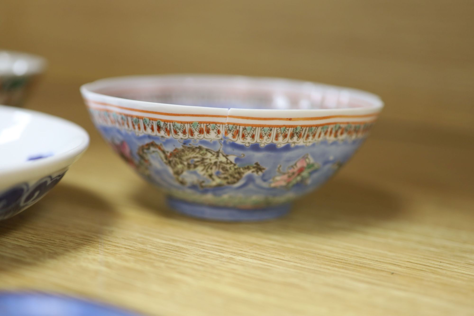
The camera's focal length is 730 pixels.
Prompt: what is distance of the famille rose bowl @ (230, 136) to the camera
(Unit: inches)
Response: ~13 in

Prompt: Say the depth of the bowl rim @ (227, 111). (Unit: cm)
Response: ~32 cm

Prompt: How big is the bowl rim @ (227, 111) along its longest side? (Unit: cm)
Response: ~14 cm

